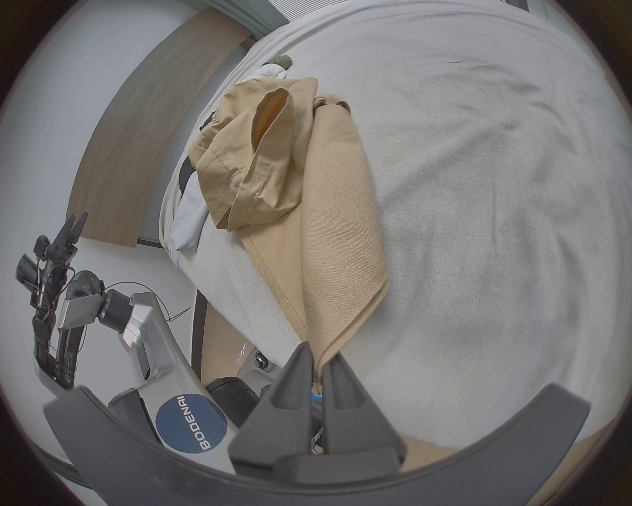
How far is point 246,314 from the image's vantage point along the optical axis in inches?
8.88

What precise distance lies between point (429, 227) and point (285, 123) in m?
0.151

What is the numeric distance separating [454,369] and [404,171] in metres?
0.178

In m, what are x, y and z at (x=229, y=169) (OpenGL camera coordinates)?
(-0.100, 0.099, -0.175)

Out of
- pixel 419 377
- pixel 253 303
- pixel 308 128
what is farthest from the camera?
pixel 253 303

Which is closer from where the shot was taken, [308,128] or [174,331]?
[308,128]

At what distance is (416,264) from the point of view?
0.414 ft

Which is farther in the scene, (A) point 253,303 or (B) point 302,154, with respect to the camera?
(A) point 253,303

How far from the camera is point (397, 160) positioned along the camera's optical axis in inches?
5.72

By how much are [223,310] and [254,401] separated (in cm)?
16.6

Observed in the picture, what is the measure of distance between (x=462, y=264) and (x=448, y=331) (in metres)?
0.053

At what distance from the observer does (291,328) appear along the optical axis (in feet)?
0.590

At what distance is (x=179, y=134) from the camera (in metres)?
0.605

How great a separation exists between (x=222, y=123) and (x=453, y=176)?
0.326 metres

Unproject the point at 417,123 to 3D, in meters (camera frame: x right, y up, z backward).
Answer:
(0.109, 0.138, -0.136)

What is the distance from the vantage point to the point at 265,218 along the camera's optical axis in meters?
0.182

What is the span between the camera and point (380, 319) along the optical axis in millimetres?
135

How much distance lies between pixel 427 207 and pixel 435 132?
86mm

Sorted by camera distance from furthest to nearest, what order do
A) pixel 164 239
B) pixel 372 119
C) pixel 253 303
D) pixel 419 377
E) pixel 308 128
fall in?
pixel 164 239 → pixel 253 303 → pixel 372 119 → pixel 308 128 → pixel 419 377

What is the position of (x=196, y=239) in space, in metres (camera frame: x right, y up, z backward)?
(-0.268, 0.033, -0.334)

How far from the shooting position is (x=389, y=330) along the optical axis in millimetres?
129

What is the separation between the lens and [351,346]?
0.471 ft

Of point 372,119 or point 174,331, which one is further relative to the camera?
point 174,331
